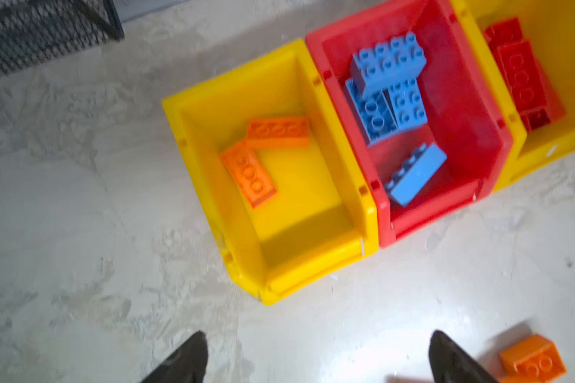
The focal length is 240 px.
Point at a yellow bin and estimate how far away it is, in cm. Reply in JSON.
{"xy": [285, 242], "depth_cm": 25.6}
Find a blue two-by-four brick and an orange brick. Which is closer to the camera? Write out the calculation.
Blue two-by-four brick: pixel (386, 64), depth ~ 22.0 cm
Orange brick: pixel (239, 158), depth ~ 24.7 cm
Comparison: 22.0 < 24.7
Answer: blue two-by-four brick
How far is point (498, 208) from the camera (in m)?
0.27
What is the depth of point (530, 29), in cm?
24.3
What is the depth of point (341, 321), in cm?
25.8
